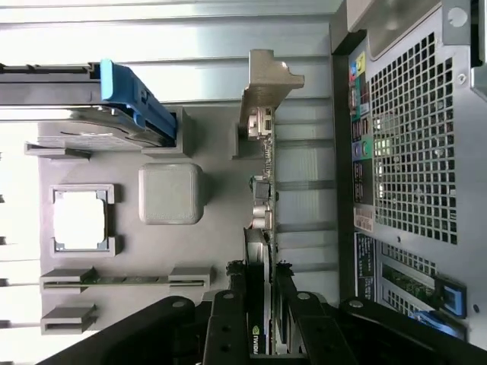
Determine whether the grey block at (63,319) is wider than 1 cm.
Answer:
yes
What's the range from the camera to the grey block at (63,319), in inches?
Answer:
approximately 10.0 in
